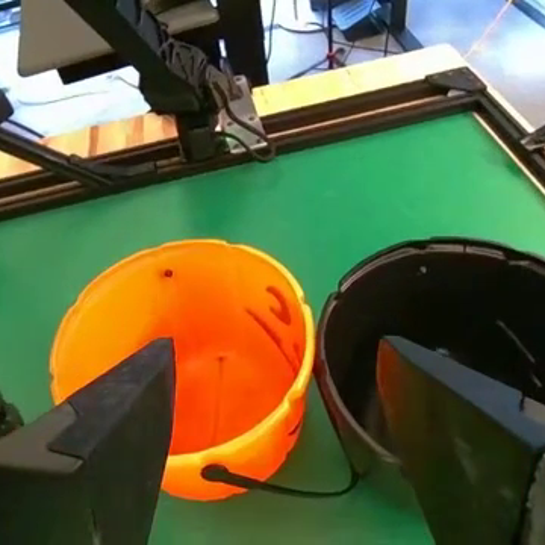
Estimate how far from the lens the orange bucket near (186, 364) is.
~0.450 m

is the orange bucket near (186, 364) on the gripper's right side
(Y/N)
N

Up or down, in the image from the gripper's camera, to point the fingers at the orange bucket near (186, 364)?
Down

